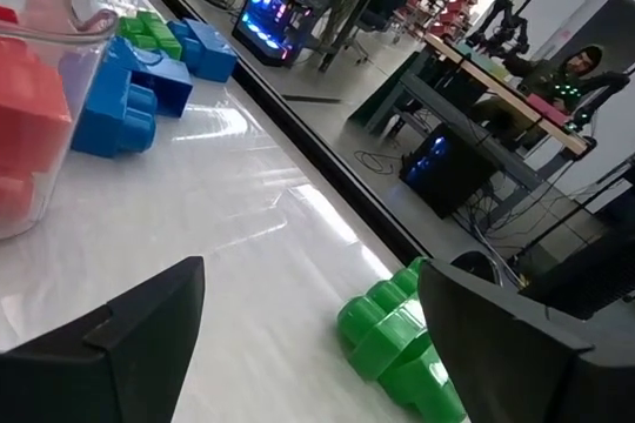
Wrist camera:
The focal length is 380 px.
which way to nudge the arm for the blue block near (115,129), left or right Confirmed: left.
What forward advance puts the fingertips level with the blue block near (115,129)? 14.0 cm forward.
